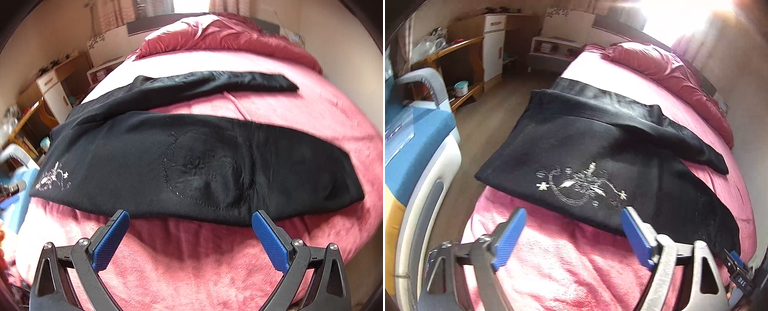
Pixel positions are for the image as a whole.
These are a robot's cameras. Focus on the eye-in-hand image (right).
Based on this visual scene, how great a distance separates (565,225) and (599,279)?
0.09 metres

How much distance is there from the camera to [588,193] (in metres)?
0.20

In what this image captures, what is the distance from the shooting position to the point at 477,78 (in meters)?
0.82

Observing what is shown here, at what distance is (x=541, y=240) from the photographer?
15.8 centimetres

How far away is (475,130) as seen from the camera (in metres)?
0.76

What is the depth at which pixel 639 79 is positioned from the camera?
2.161 ft

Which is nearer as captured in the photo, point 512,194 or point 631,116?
point 512,194

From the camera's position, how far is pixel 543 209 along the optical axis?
0.600ft

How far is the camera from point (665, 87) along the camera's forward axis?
0.80 m

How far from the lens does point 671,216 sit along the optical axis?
0.21m

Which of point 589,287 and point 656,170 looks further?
point 656,170

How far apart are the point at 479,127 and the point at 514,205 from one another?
85.3 cm

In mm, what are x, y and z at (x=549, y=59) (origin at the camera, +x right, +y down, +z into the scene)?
(-234, -1067, 1164)

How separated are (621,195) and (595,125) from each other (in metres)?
0.13

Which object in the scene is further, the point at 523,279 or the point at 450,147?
the point at 450,147

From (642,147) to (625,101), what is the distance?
18.8 cm

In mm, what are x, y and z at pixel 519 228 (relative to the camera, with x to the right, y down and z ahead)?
(-38, 44, 94)
